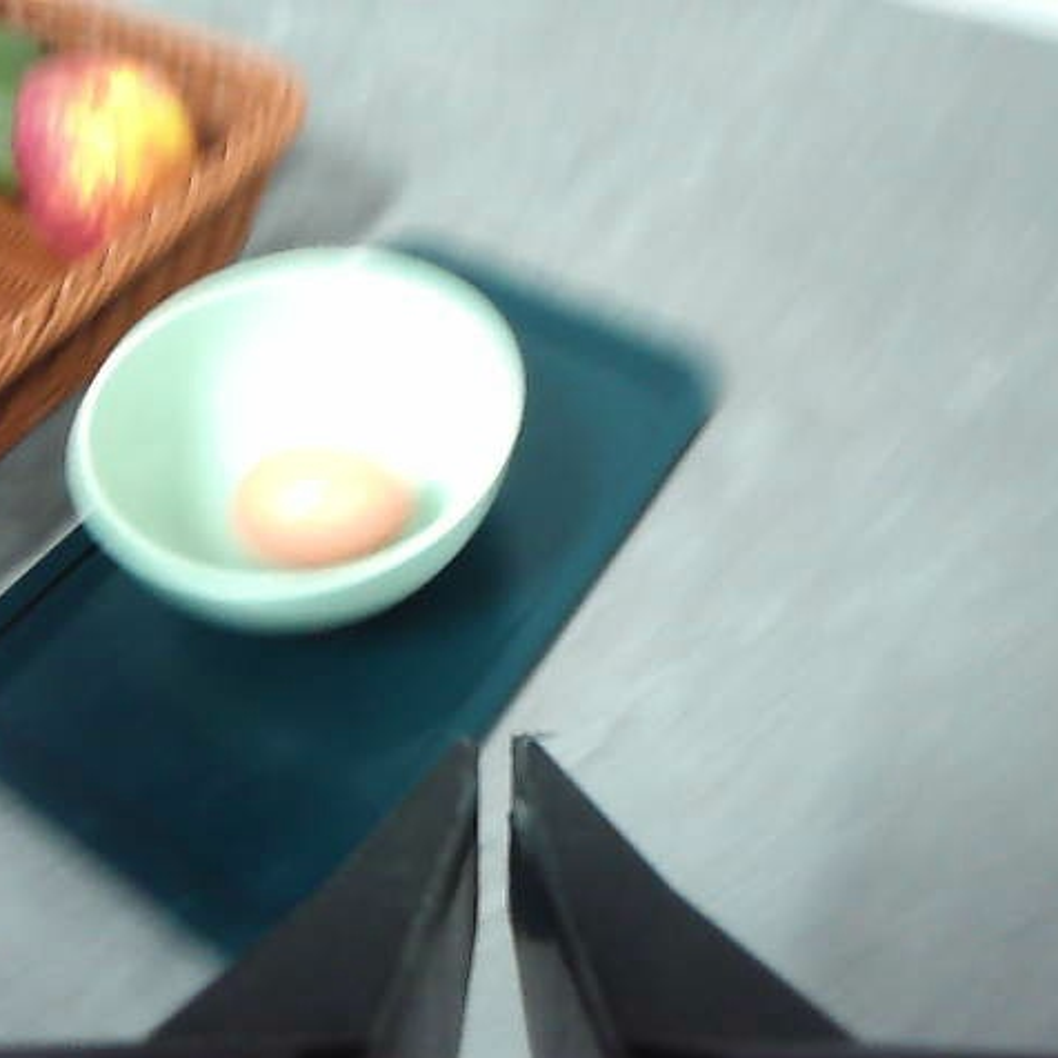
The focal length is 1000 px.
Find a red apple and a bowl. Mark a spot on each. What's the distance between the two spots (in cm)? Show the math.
Red apple: pixel (105, 134), depth ~ 37.2 cm
Bowl: pixel (352, 350), depth ~ 35.7 cm
Gap in the image plane ~ 12.3 cm
Depth gap = 37.2 - 35.7 = 1.5 cm
Total distance = sqrt(gap in the image plane**2 + depth gap**2) = sqrt(12.3**2 + 1.5**2) = 12.4 cm
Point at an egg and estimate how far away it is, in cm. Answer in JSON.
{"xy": [312, 505], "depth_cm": 31.1}
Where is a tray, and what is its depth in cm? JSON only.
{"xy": [218, 761], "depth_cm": 30.3}
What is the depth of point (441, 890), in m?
0.09
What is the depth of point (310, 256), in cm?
44.3
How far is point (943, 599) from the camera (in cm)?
33.3
